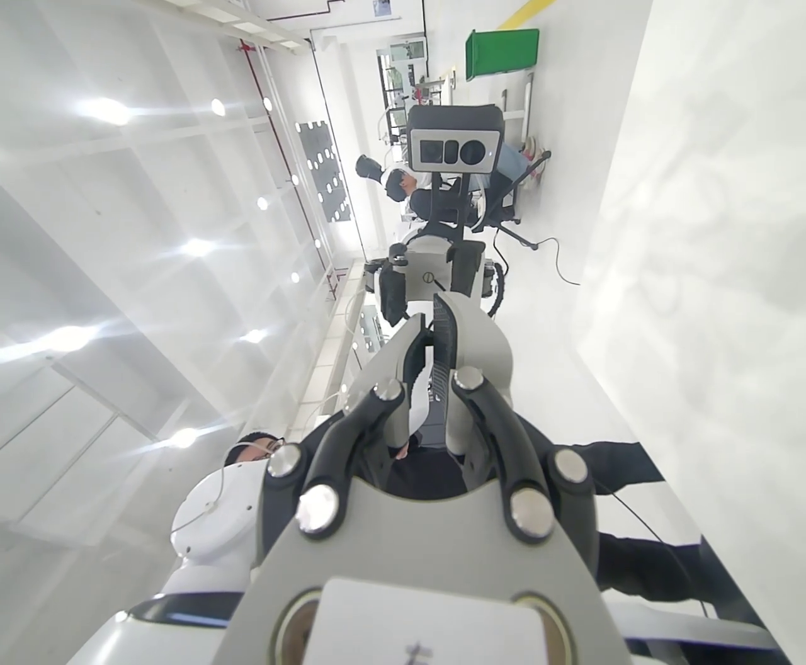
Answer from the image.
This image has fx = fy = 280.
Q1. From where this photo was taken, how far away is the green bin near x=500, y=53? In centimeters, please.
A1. 191.4 centimeters

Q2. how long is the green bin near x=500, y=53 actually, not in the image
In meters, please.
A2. 0.490 meters

